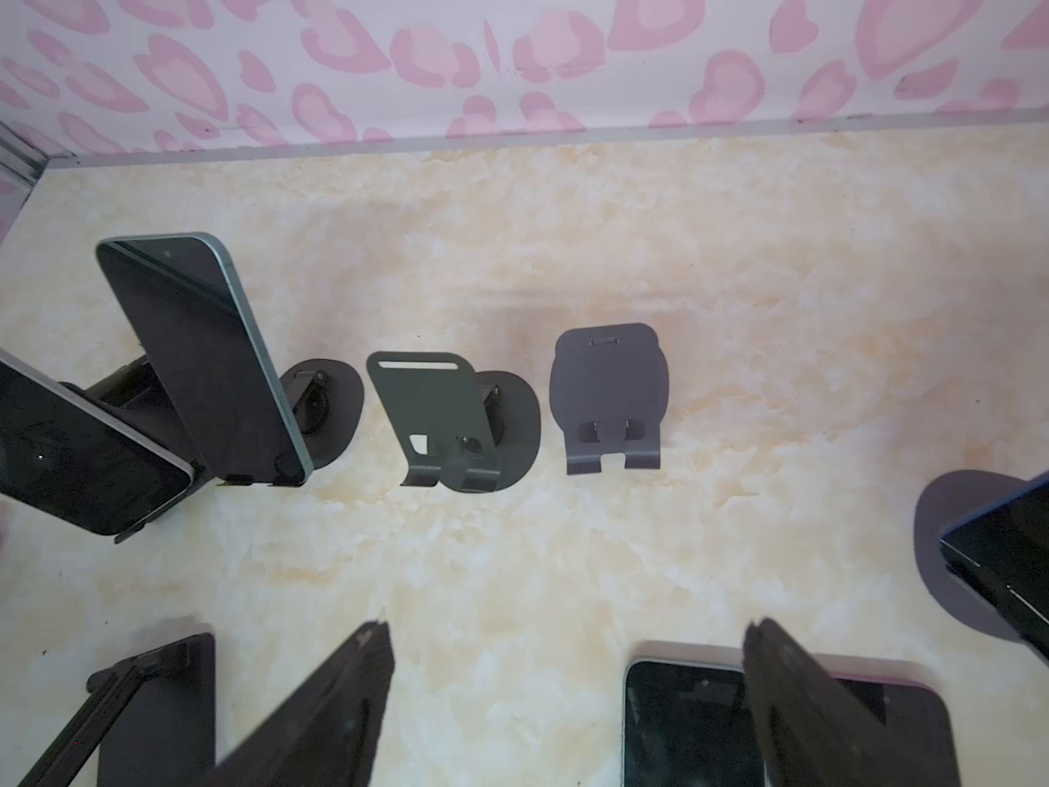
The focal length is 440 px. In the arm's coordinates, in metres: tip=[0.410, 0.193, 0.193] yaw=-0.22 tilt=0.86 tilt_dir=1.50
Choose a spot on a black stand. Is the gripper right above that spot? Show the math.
Black stand: pixel (464, 419)
Going straight down, the gripper lands at: (612, 605)
Offset right in the image ~ -0.070 m
Offset up in the image ~ 0.088 m
Image right, in the arm's axes = (cos(yaw), sin(yaw)) = (cos(-0.22), sin(-0.22)) = (0.976, -0.218)
Image up, in the arm's axes = (-sin(yaw), cos(yaw)) = (0.218, 0.976)
Move = offset right * image right + offset up * image up = -0.070 * (0.976, -0.218) + 0.088 * (0.218, 0.976) = (-0.049, 0.101) m
New position = tip + move = (0.410, 0.193) + (-0.049, 0.101) = (0.361, 0.294) m
Distance to move = sqrt((-0.049)**2 + 0.101**2) = 0.112 m
Lined up (within 0.02 m)? 0.112 >= 0.02, so no
